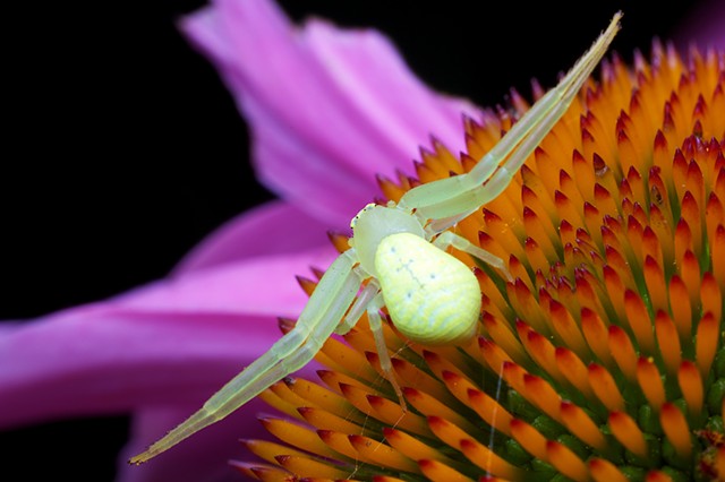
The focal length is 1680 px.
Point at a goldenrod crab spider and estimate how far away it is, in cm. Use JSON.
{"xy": [402, 264], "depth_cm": 5.9}
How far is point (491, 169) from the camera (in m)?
0.065
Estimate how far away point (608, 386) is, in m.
0.058
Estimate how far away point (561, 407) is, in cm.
5.8
